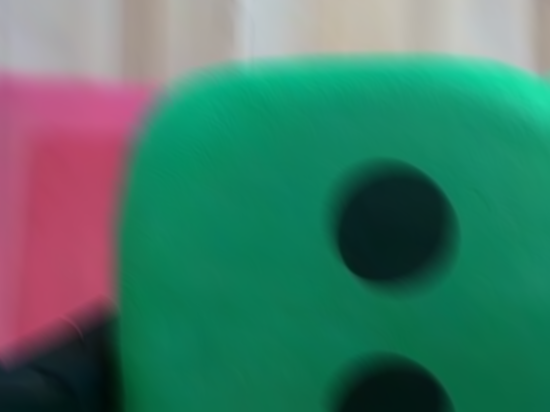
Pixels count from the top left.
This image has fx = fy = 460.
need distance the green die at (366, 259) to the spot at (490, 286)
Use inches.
0.7 inches.

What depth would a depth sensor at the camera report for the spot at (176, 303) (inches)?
2.5 inches.

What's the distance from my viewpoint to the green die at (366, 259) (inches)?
2.4 inches.

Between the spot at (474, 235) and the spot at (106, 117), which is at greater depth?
The spot at (106, 117).

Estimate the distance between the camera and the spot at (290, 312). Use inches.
2.4 inches.

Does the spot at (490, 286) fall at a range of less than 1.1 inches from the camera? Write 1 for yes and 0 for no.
0

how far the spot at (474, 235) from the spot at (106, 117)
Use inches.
10.2 inches.

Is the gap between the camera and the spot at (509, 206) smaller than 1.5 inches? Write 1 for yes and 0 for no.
0

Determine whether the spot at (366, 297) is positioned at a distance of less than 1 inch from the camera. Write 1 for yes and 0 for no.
0

